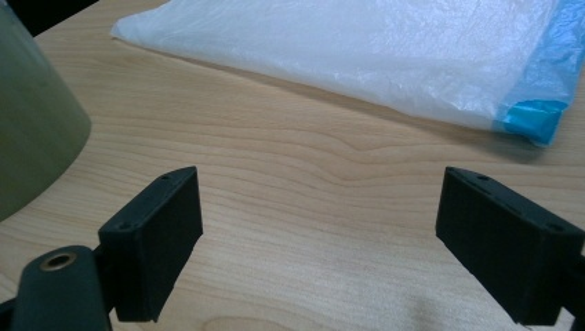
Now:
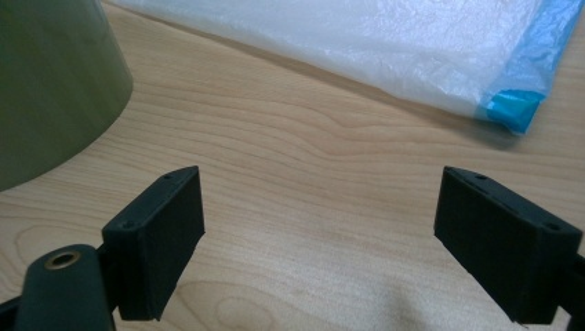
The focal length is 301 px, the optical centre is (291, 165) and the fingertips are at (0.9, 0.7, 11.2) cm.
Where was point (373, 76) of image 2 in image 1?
[383, 96]
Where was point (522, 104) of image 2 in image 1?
[541, 115]
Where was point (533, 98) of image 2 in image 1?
[553, 108]
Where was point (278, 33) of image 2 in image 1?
[287, 61]
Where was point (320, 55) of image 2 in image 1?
[330, 79]
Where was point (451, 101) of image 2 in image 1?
[466, 116]
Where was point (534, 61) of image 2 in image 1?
[555, 64]
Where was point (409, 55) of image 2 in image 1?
[418, 72]
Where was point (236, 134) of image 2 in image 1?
[252, 165]
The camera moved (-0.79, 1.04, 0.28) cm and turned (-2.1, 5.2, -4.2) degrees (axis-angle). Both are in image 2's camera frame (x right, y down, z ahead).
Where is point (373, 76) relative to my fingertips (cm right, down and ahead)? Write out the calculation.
Match in image 1: (383, 96)
Lens distortion: small
Without the rotation = (383, 96) rotated by (2.1, -5.2, 4.2) degrees = (360, 92)
Parallax in y = 92 - 76 = 16 px
Pixels from centre = 92 - 165 = -73 px
Depth = (focal length * move down - pixels from centre * move ahead) / parallax = (301 * 1.04 - (-73) * 0.28) / 16 = (313.04 - (-20.44)) / 16 = 333.48 / 16 = 20.8 cm
Right of the camera = (x - centre x) * depth / focal length = (373 - 291) * 20.8 / 301 = 5.7 cm
Down from the camera = (y - centre y) * depth / focal length = (76 - 165) * 20.8 / 301 = -6.2 cm
From the fingertips = (right, down, depth) - fingertips = (5.7, -6.2, 20.8) - (0.9, 0.7, 11.2) = (4.8, -6.9, 9.6) cm
Between the fingers? no
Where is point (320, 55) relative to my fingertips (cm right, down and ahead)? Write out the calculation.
Match in image 1: (330, 79)
Lens distortion: small
Without the rotation = (330, 79) rotated by (2.1, -5.2, 4.2) degrees = (309, 70)
Parallax in y = 70 - 55 = 15 px
Pixels from centre = 70 - 165 = -95 px
Depth = (focal length * move down - pixels from centre * move ahead) / parallax = (301 * 1.04 - (-95) * 0.28) / 15 = (313.04 - (-26.6)) / 15 = 339.64 / 15 = 22.6 cm
Right of the camera = (x - centre x) * depth / focal length = (320 - 291) * 22.6 / 301 = 2.2 cm
Down from the camera = (y - centre y) * depth / focal length = (55 - 165) * 22.6 / 301 = -8.3 cm
From the fingertips = (right, down, depth) - fingertips = (2.2, -8.3, 22.6) - (0.9, 0.7, 11.2) = (1.3, -9.0, 11.4) cm
Between the fingers? no
